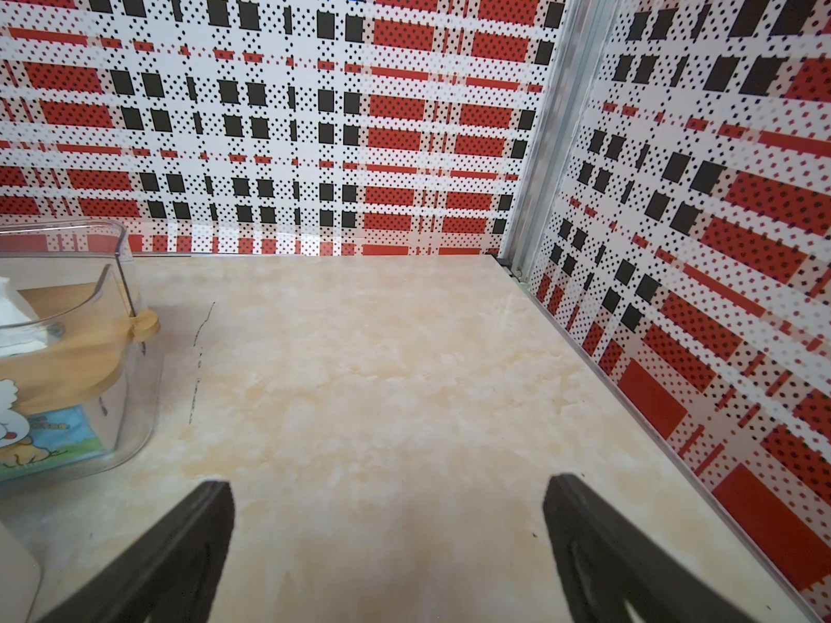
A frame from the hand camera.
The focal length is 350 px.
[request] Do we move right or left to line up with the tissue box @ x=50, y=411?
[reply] left
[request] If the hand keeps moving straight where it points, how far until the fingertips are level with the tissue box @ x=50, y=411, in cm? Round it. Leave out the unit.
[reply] 8
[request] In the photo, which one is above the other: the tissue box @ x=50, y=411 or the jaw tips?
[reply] the tissue box @ x=50, y=411
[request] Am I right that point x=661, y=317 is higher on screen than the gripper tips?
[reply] yes
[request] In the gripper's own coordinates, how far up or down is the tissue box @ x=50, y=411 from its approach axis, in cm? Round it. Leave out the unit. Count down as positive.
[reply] 4
